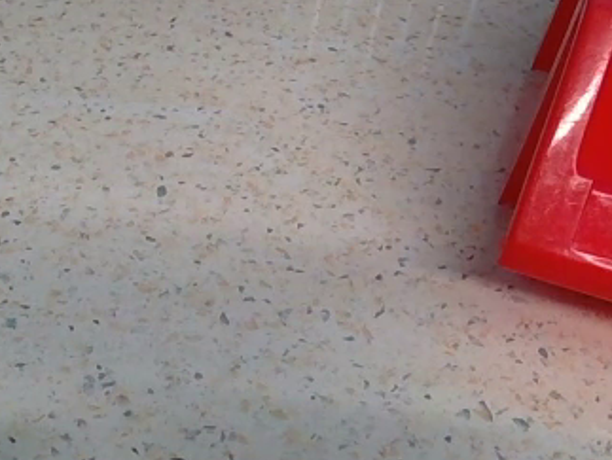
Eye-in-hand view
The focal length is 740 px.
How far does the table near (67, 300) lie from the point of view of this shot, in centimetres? Somewhere near 20.5 cm.
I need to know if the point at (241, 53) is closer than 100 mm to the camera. Nope
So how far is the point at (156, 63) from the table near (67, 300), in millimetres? Best guess: 129 mm.
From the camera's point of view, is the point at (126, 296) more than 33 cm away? Nope
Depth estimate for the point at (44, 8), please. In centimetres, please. The camera is 32.2 cm from the point at (44, 8).
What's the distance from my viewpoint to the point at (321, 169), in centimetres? Looks like 26.3 cm.
